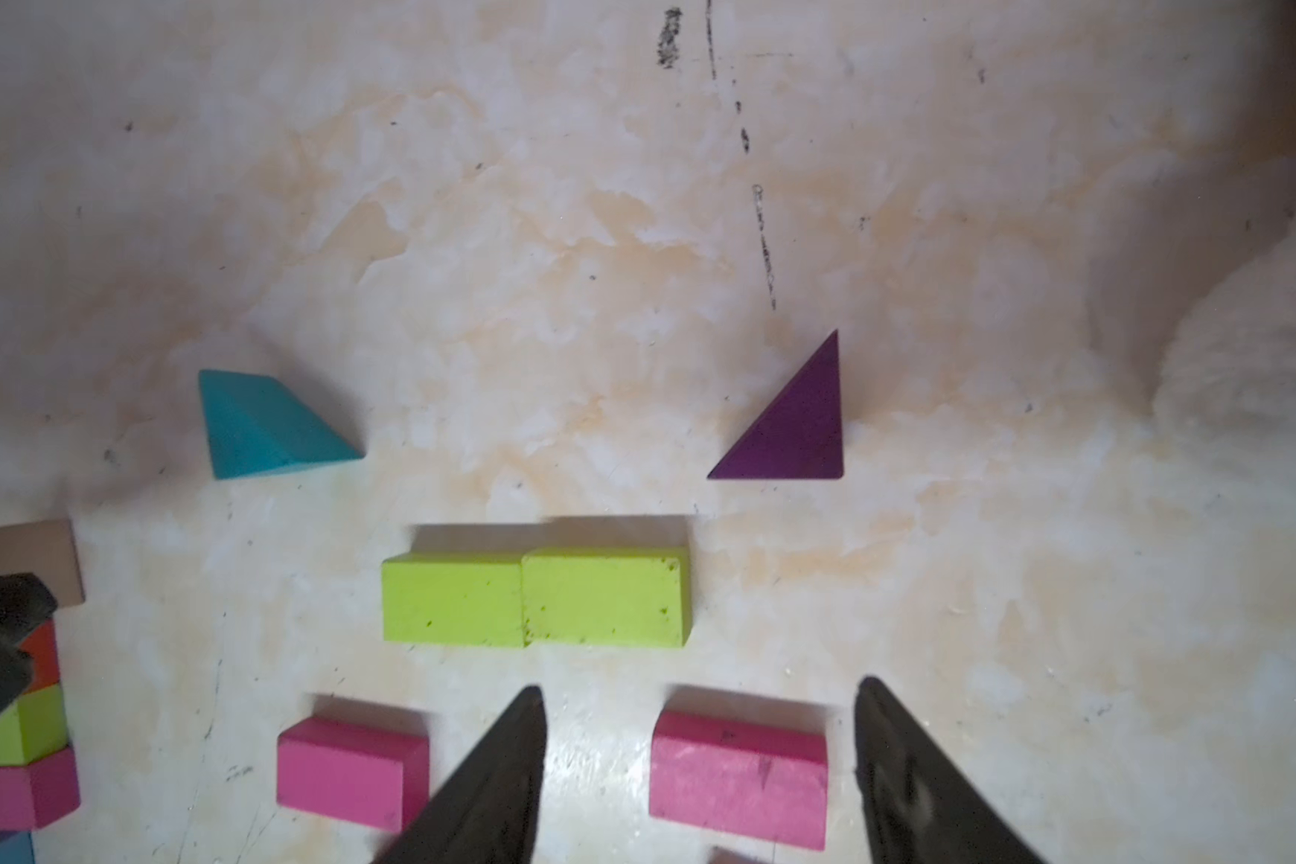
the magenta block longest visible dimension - 5.9 centimetres.
